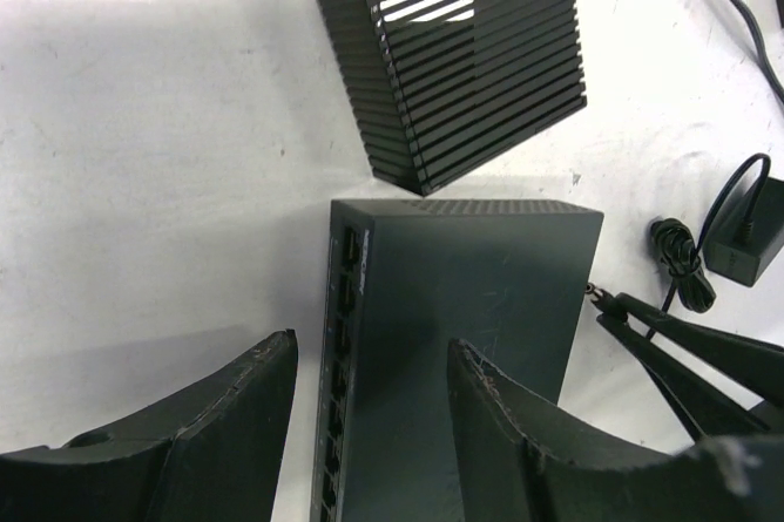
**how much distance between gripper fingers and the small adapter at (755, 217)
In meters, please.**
0.235m.

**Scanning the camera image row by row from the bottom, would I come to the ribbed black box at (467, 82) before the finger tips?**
No.

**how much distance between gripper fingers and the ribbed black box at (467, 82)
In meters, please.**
0.077m.

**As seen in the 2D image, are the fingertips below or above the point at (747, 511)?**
Above.

